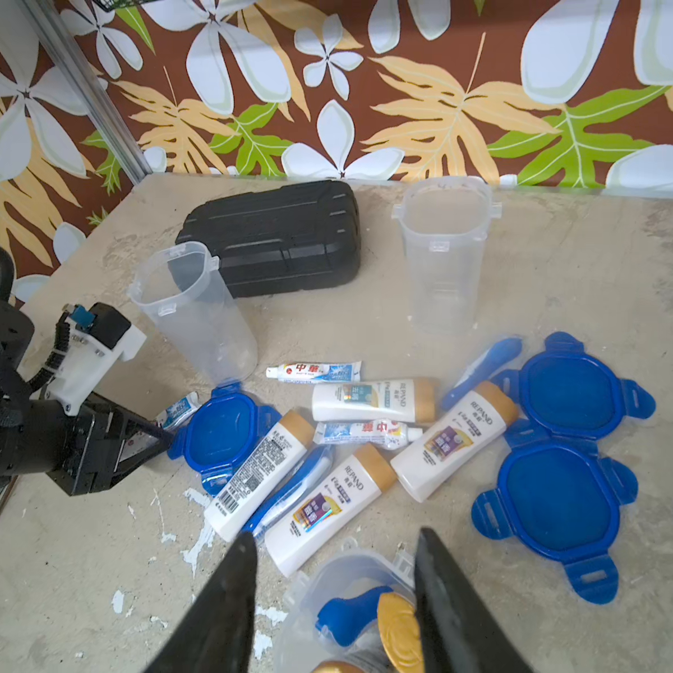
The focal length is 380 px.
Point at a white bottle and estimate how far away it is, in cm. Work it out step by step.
Pixel: (482, 414)
Edges: (402, 485), (505, 395)
Size in pixels = √((505 - 402)² + (485 - 395)²) = 137 px
Actual size ≈ 11.9 cm
Depth = focal length · actual size / size in pixels = 380 · 11.9 / 137 = 33.0 cm
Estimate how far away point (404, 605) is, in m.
0.19
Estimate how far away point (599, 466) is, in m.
0.30
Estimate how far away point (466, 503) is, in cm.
32.0
